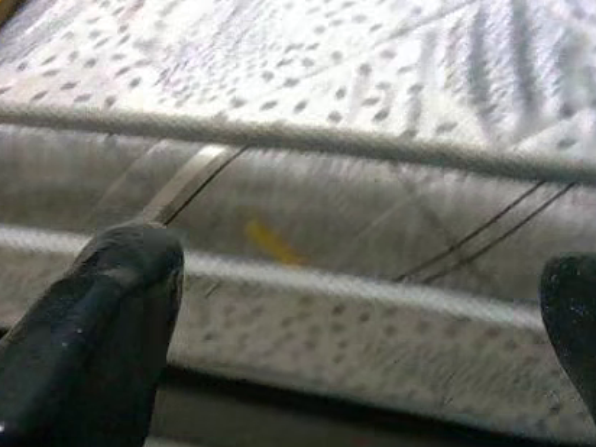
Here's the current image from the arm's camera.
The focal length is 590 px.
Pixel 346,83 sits 299 millimeters from the camera.
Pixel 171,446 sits 597 millimeters from the camera.
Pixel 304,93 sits 299 millimeters from the camera.
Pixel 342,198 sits 268 millimeters from the camera.
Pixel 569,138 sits 252 millimeters from the camera.
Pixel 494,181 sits 250 millimeters from the camera.
